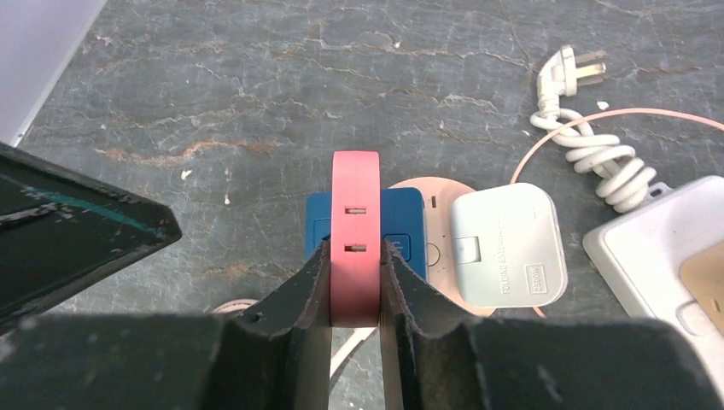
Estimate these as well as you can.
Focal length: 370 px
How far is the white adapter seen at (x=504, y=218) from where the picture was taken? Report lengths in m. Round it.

0.20m.

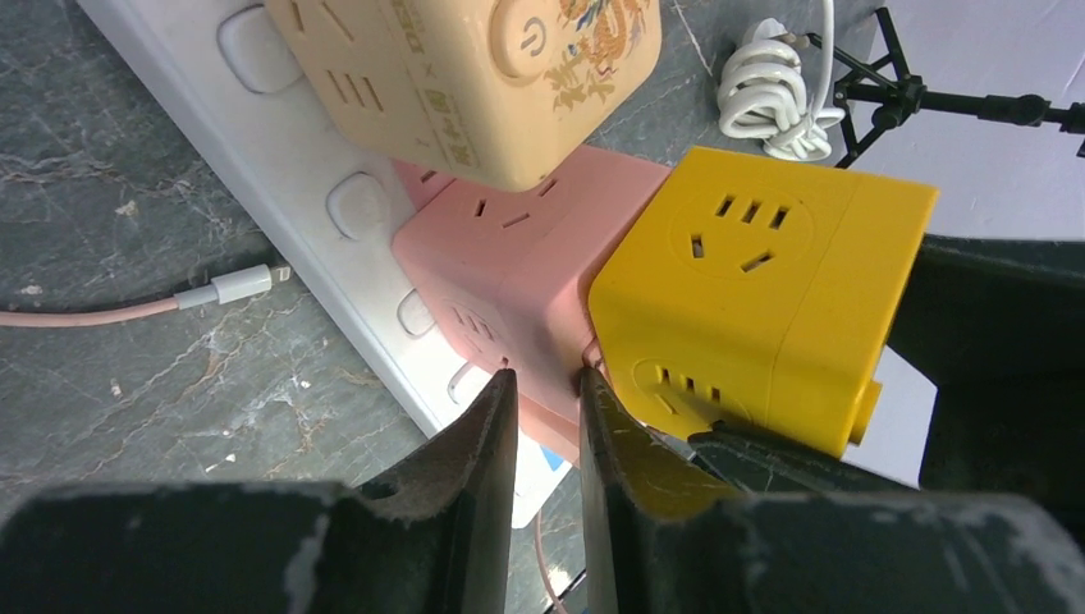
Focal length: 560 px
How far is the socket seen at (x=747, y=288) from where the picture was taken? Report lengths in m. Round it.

0.12m.

